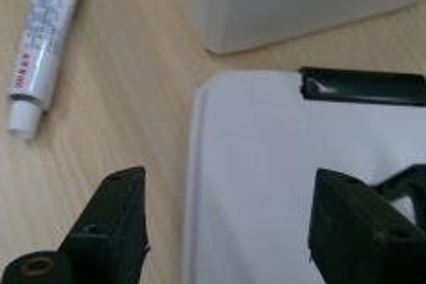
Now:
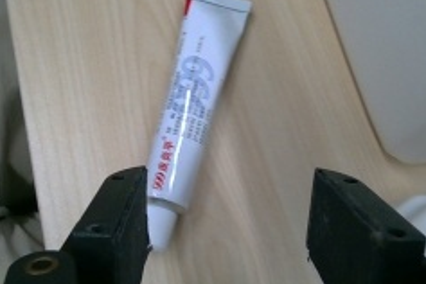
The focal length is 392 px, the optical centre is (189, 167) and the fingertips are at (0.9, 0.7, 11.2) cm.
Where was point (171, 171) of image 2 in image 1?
[31, 75]
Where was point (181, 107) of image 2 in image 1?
[35, 28]
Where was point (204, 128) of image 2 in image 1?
[56, 43]
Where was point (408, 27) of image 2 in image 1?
out of view
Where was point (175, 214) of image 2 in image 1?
[39, 109]
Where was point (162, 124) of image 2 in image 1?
[22, 42]
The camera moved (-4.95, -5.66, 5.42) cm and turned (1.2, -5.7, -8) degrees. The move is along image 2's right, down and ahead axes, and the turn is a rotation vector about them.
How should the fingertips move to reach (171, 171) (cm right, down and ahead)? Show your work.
Match in image 1: (31, 75)
Lens distortion: small
Without the rotation = (31, 75) rotated by (-1.2, 5.7, 8) degrees = (88, 69)
Parallax in y = 69 - 171 = -102 px
Pixels from centre = 69 - 167 = -98 px
Depth = (focal length * move down - pixels from centre * move ahead) / parallax = (392 * (-5.66) - (-98) * 5.42) / (-102) = (-2218.72 - (-531.16)) / (-102) = -1687.56 / (-102) = 16.5 cm
Right of the camera = (x - centre x) * depth / focal length = (171 - 189) * 16.5 / 392 = -0.8 cm
Down from the camera = (y - centre y) * depth / focal length = (171 - 167) * 16.5 / 392 = 0.2 cm
From the fingertips = (right, down, depth) - fingertips = (-0.8, 0.2, 16.5) - (0.9, 0.7, 11.2) = (-1.7, -0.5, 5.3) cm
Between the fingers? no
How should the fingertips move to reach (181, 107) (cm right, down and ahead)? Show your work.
Match in image 1: (35, 28)
Lens distortion: small
Without the rotation = (35, 28) rotated by (-1.2, 5.7, 8) degrees = (98, 25)
Parallax in x = 98 - 181 = -83 px
Pixels from centre = 98 - 189 = -91 px
Depth = (focal length * move right - pixels from centre * move ahead) / parallax = (392 * (-4.95) - (-91) * 5.42) / (-83) = (-1940.4 - (-493.22)) / (-83) = -1447.18 / (-83) = 17.4 cm
Right of the camera = (x - centre x) * depth / focal length = (181 - 189) * 17.4 / 392 = -0.4 cm
Down from the camera = (y - centre y) * depth / focal length = (107 - 167) * 17.4 / 392 = -2.7 cm
From the fingertips = (right, down, depth) - fingertips = (-0.4, -2.7, 17.4) - (0.9, 0.7, 11.2) = (-1.3, -3.4, 6.2) cm
Between the fingers? no
